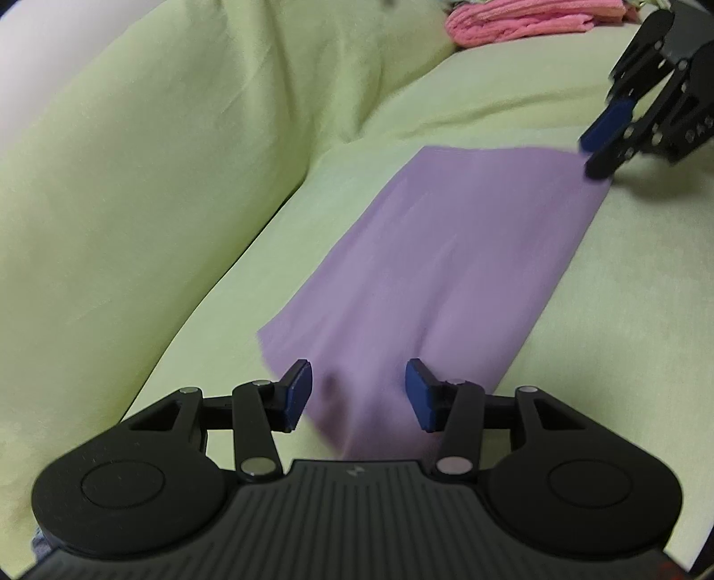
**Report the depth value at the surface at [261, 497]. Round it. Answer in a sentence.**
The camera is 2 inches from the surface at [261, 497].

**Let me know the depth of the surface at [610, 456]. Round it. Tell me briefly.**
About 2 inches.

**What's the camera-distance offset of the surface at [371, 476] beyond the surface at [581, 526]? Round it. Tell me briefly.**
Around 1 inch, I think.

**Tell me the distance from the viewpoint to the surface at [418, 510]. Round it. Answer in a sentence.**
Its depth is about 2 inches.

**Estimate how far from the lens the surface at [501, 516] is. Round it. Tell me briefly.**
2 inches.

